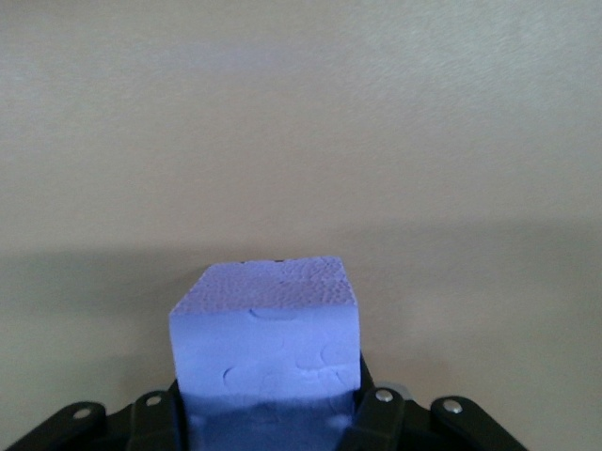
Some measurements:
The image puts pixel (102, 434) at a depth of 10.3 centimeters.
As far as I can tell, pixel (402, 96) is 16.7 centimeters from the camera.
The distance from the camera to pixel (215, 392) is 11.3 centimeters.
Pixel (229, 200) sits 17.6 centimeters from the camera.
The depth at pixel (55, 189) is 17.6 centimeters.
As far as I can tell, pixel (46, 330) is 19.0 centimeters from the camera.
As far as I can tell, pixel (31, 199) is 17.6 centimeters from the camera.
